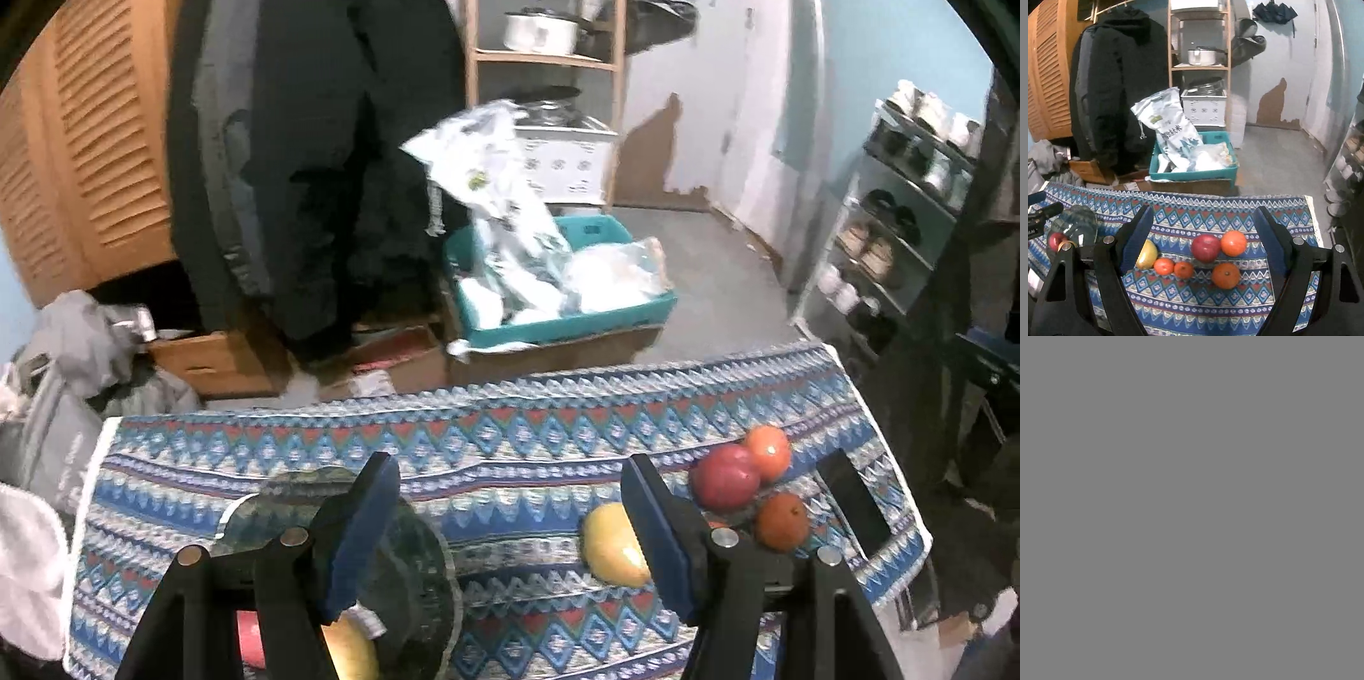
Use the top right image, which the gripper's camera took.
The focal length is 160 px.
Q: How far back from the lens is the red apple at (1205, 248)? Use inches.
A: 12.7
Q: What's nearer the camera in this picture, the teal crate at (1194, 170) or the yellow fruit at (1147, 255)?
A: yellow fruit
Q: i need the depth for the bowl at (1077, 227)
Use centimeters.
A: 40.6
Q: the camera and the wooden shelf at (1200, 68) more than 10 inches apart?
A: yes
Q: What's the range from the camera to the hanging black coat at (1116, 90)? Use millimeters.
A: 547
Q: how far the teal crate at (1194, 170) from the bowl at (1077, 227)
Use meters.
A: 0.501
